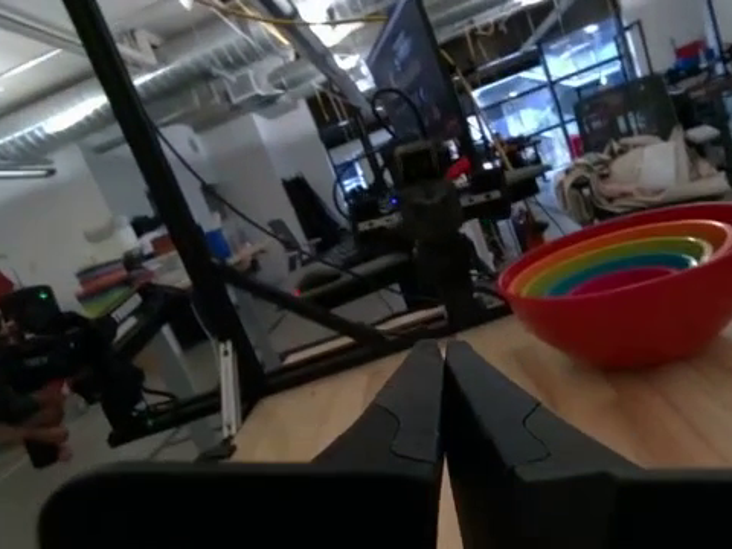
> Depth of point (612,263) from the viewer?
57.0 cm.
> How much distance lies between point (444,299) and point (612,263), point to point?
23.9 cm.
> Is the camera more than 40 cm away from point (180,392)? Reply YES or NO.
YES.
> What's the length of the vector from point (122,243) to point (407,444)?
224.5 cm.
> Estimate the camera's range to point (122,243).
206.9 cm.
> Checking: how far is point (359,205) from my camera right now?
59.1 cm.
> Which is nearer to the camera, would you say: point (444,299) or point (407,444)?
Point (407,444).
> Checking: how far is point (423,447) from my camera right now?
6.2 cm.
